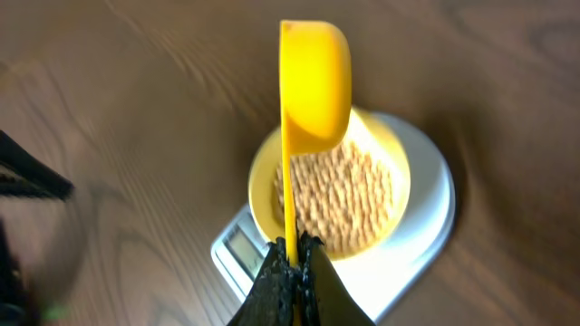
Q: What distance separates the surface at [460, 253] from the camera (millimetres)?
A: 236 millimetres
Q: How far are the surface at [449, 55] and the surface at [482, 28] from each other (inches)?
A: 1.7 inches
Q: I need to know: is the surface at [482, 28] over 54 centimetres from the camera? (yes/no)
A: No
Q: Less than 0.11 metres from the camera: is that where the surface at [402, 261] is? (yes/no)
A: No
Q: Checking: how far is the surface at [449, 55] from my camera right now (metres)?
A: 0.305 metres
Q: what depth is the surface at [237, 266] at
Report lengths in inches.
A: 11.1 inches
